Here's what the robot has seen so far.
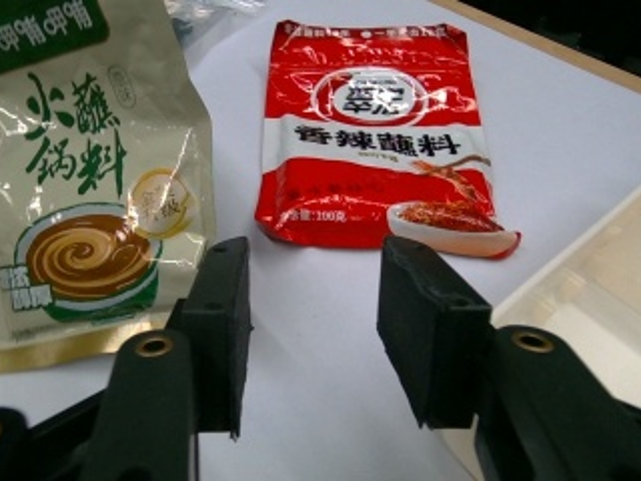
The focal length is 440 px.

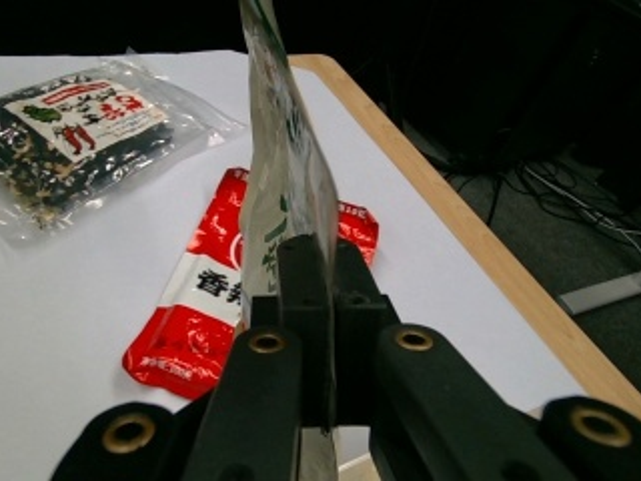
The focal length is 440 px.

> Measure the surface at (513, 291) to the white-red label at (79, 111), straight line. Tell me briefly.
Roughly 47.3 cm.
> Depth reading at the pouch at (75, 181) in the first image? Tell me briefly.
17.3 cm, roughly.
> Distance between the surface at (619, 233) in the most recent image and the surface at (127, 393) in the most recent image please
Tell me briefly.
Around 193.1 cm.
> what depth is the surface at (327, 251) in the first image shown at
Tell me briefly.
Depth: 24.5 cm.
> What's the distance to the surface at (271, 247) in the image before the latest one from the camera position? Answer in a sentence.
I'd estimate 24.4 cm.
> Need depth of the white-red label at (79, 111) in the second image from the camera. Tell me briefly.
Somewhere near 41.0 cm.
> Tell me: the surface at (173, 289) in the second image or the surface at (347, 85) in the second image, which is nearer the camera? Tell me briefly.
The surface at (173, 289) in the second image.
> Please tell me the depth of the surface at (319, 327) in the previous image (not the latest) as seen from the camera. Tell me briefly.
Approximately 21.5 cm.
